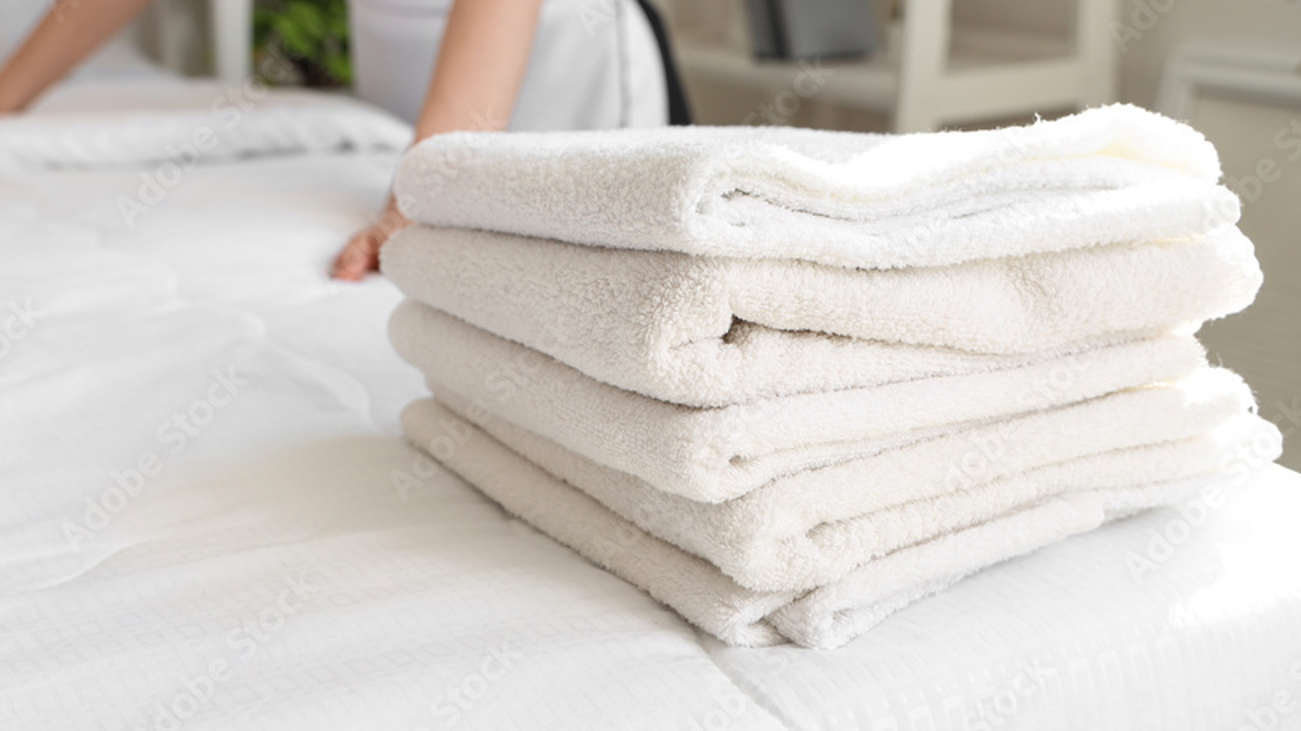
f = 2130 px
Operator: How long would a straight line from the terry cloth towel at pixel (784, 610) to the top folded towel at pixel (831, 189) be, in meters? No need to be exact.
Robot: Approx. 0.18 meters
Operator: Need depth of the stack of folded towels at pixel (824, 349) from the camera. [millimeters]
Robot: Approx. 907 millimeters
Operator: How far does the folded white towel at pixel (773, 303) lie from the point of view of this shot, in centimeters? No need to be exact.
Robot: Approx. 89 centimeters
